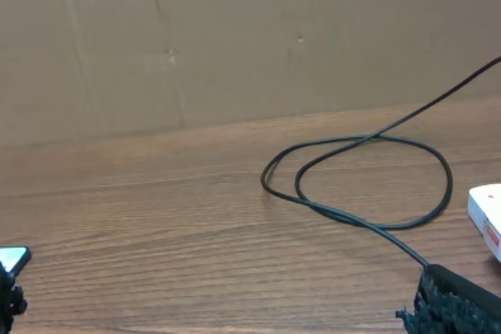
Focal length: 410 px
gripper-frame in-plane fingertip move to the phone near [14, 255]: left 21.0 cm, down 21.5 cm
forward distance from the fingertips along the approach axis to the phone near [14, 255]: 25.3 cm
